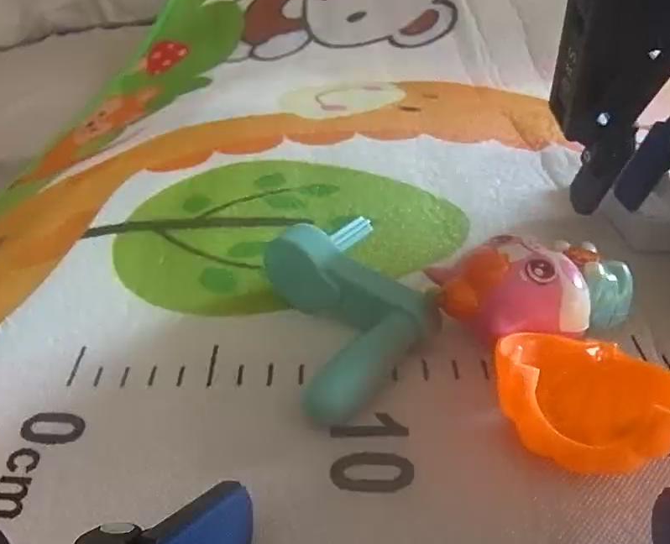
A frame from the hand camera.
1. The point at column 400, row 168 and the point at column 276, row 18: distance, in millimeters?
424 millimeters
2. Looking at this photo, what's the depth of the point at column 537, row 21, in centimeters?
54.1 centimeters
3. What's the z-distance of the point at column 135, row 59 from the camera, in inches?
28.3 inches
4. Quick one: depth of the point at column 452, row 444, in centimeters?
17.6 centimeters
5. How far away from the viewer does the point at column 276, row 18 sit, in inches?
26.7 inches
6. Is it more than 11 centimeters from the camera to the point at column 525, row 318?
yes
